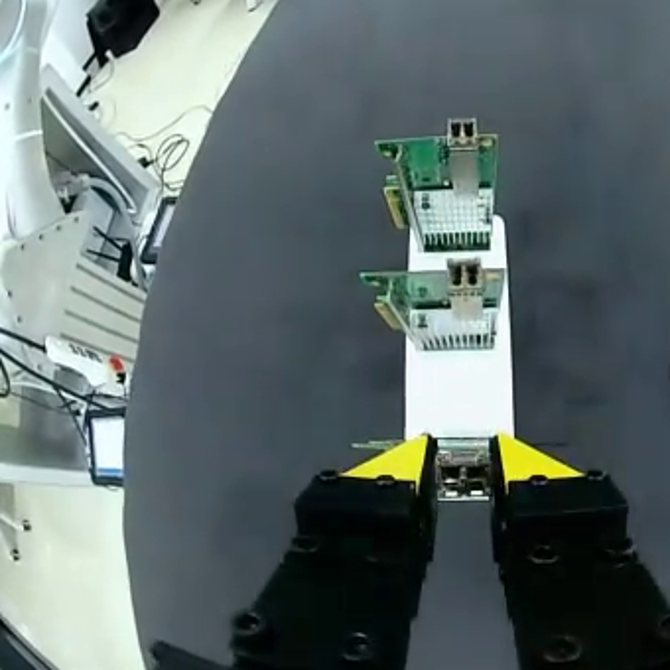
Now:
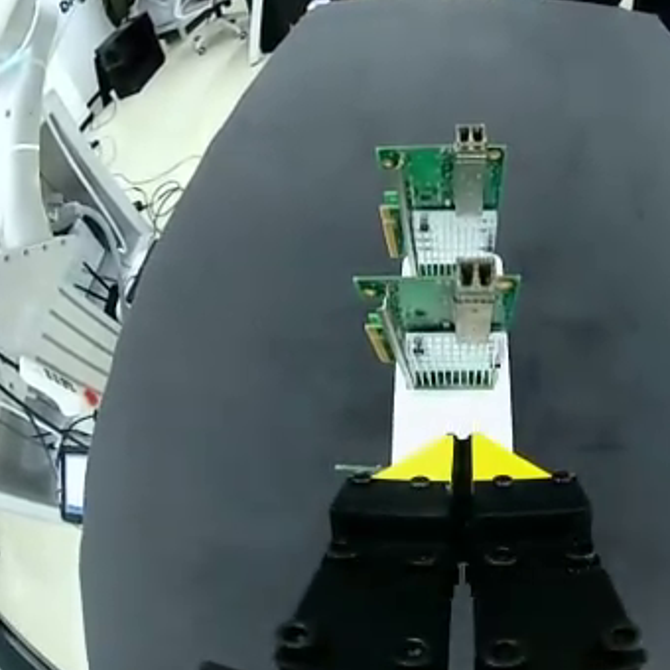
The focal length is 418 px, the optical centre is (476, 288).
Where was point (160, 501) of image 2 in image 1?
[196, 464]
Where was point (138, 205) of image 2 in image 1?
[144, 162]
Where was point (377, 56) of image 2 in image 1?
[377, 10]
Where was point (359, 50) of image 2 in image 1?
[359, 5]
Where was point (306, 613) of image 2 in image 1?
on the gripper
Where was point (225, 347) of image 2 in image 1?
[247, 315]
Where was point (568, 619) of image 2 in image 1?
on the gripper
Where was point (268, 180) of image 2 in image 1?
[276, 146]
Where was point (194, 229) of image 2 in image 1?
[206, 200]
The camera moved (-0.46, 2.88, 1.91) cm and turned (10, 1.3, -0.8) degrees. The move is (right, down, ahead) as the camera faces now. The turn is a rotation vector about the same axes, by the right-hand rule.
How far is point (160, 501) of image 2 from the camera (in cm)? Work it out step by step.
Same point in image 1: (196, 464)
Lens distortion: too large to triangulate
Depth ≈ 22.6 cm
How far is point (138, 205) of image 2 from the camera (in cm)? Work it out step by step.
Same point in image 1: (144, 162)
Lens distortion: too large to triangulate
Depth ≈ 139.4 cm
